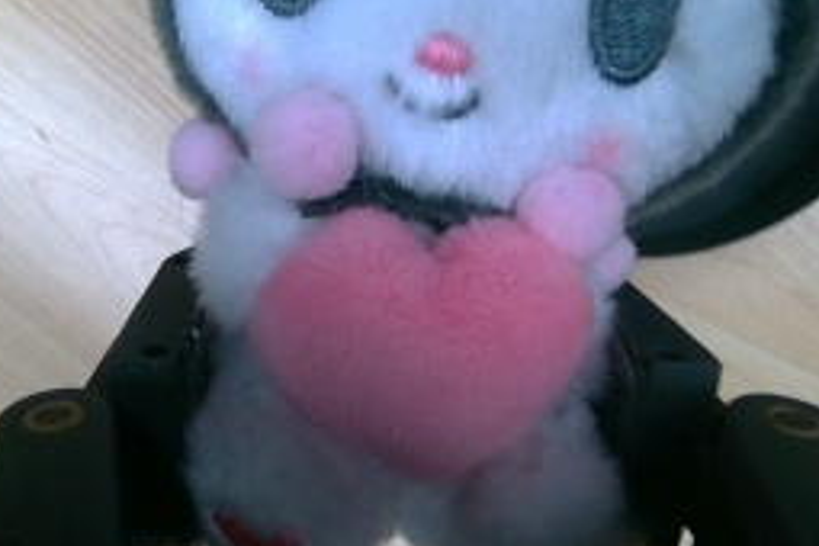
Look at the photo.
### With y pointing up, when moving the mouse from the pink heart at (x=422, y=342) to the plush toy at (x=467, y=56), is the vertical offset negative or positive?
positive

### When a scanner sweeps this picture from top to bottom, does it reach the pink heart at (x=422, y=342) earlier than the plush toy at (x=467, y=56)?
no

